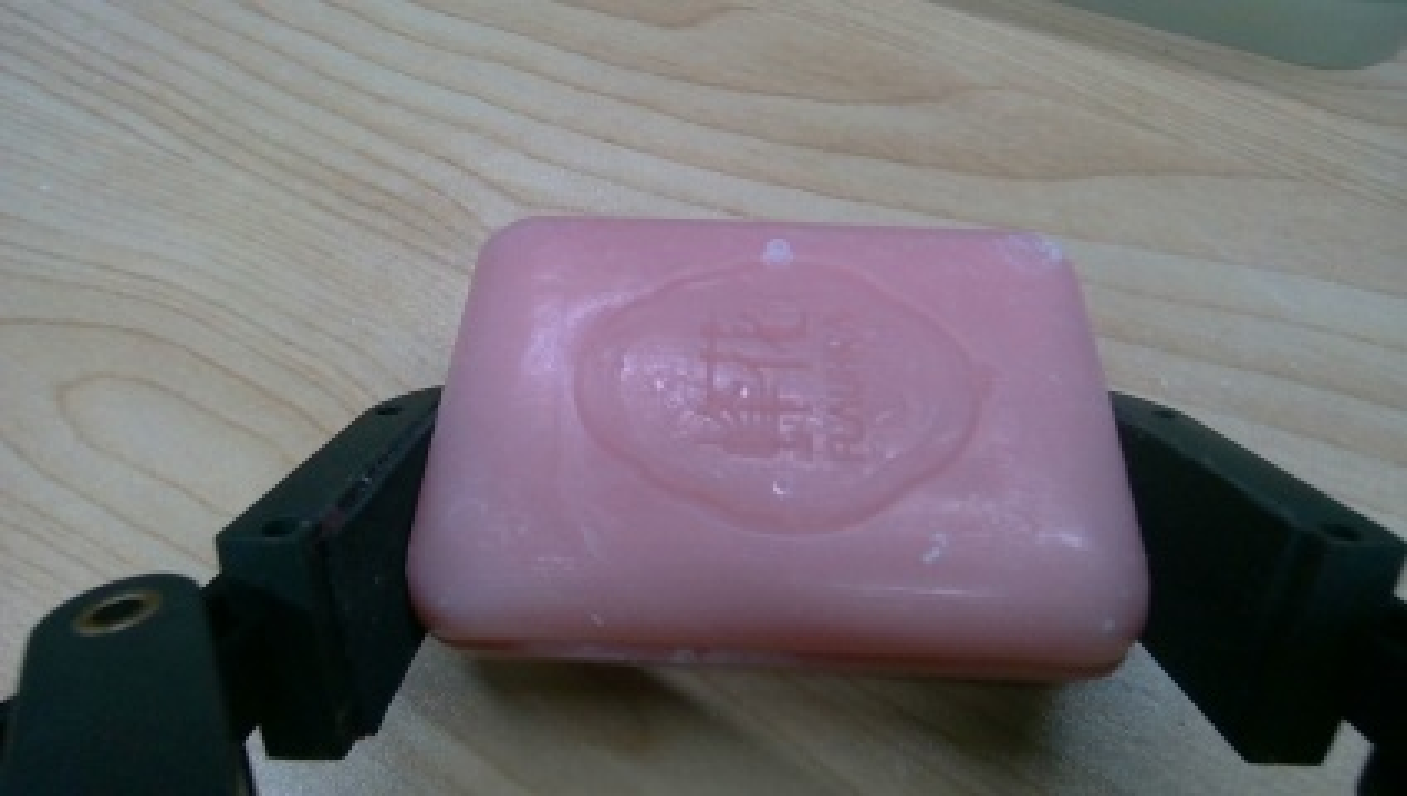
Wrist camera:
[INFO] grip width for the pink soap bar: 4.9 cm.
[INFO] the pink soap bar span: 7.1 cm.
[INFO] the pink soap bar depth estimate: 7.2 cm.
